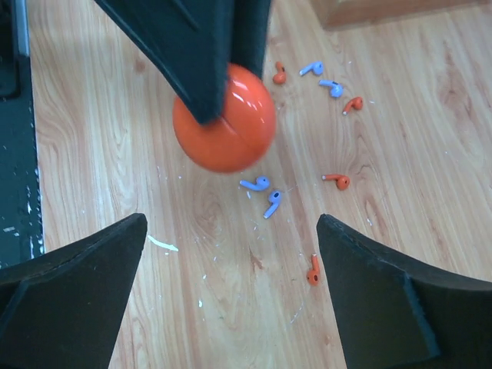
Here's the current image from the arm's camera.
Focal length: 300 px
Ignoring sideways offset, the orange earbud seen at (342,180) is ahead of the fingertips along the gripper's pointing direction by 151 millimeters.
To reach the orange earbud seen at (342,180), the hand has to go right.
